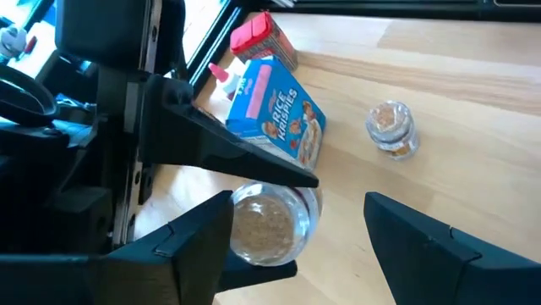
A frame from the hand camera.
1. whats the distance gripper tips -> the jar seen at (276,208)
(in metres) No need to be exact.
0.01 metres
